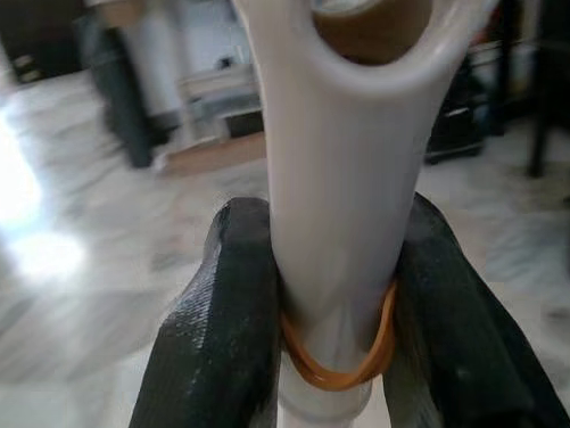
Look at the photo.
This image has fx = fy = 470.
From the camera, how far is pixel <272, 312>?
6.6 cm
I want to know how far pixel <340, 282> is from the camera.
7.0 cm
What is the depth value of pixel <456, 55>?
6.4 cm
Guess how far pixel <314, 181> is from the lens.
6.0 cm
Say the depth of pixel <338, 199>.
6.1 cm
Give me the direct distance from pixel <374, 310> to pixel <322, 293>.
1.0 cm
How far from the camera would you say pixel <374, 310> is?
7.5 cm
